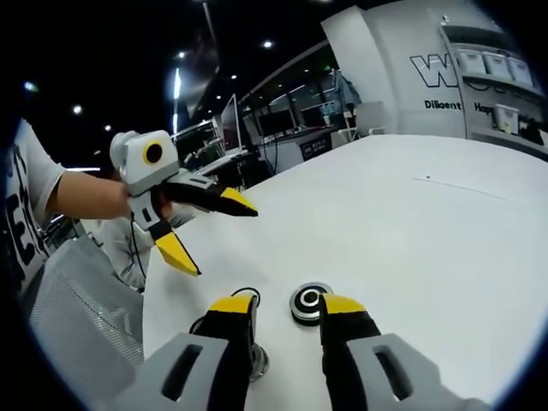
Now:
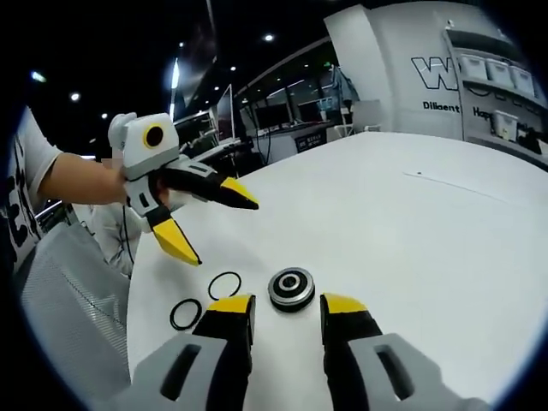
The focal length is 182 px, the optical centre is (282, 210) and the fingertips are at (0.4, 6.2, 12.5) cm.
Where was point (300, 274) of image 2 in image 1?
[321, 289]
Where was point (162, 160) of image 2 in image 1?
[162, 175]
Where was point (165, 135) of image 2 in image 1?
[164, 152]
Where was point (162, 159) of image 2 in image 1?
[162, 175]
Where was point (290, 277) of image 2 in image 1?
[311, 293]
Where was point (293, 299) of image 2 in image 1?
[315, 314]
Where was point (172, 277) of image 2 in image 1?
[181, 291]
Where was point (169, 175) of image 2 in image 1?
[171, 188]
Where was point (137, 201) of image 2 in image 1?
[140, 216]
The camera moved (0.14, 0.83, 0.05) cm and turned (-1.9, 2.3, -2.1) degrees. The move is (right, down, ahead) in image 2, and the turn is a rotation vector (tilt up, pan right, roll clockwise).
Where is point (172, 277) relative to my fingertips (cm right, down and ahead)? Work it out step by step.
Match in image 1: (181, 291)
Lens distortion: too large to triangulate
Estimated depth ≈ 21.8 cm
Right of the camera ≈ -16.1 cm
Down from the camera ≈ 9.9 cm
From the fingertips = (right, down, depth) - fingertips = (-16.1, 9.9, 21.8) - (0.4, 6.2, 12.5) = (-16.5, 3.7, 9.3) cm
Is that point where the fingertips would close? no
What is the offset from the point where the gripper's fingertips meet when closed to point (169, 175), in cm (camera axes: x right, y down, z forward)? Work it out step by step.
Match in image 1: (171, 188)
Lens distortion: too large to triangulate
Estimated depth ≈ 19.2 cm
Right of the camera ≈ -14.0 cm
Down from the camera ≈ -4.4 cm
From the fingertips = (right, down, depth) - fingertips = (-14.0, -4.4, 19.2) - (0.4, 6.2, 12.5) = (-14.4, -10.6, 6.7) cm
Is that point where the fingertips would close? no
